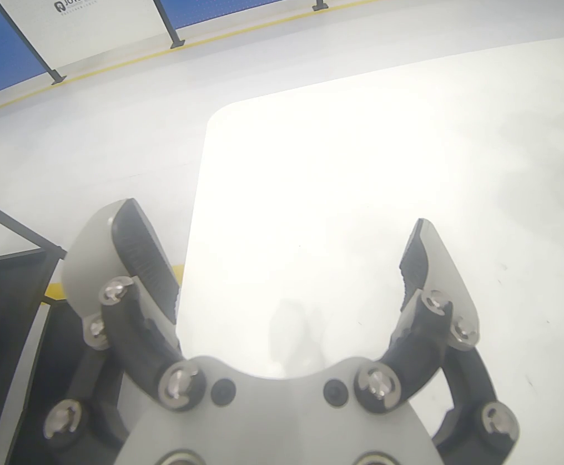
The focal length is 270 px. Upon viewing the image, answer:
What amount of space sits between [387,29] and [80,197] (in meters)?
2.570

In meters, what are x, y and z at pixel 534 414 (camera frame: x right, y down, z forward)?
(0.174, 0.127, 0.175)

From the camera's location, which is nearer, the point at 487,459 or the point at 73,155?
the point at 487,459

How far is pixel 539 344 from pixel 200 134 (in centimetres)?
186.1

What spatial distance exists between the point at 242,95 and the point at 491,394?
2.088m

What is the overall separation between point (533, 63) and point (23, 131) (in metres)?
3.644

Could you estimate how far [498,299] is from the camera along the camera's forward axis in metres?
0.217

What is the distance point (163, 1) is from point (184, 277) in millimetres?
3182

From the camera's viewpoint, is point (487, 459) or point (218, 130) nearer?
point (487, 459)

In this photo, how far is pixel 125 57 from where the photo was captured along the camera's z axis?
2.600 metres

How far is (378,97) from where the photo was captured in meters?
0.383

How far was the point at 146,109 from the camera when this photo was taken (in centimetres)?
204.9

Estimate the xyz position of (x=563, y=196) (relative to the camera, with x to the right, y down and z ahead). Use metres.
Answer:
(0.285, -0.034, 0.247)

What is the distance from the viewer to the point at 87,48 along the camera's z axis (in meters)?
2.515

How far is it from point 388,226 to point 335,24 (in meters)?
2.663

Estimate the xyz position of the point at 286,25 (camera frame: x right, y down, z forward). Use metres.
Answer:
(0.039, -1.990, 2.353)

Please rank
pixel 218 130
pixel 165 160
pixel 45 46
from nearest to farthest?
pixel 218 130 < pixel 165 160 < pixel 45 46

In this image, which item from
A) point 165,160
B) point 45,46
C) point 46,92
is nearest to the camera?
point 165,160

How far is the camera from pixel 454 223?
260 mm

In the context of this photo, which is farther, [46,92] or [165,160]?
[46,92]

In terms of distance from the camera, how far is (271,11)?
2.441 metres

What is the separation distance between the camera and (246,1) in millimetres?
2352

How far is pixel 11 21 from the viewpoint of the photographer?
2235mm
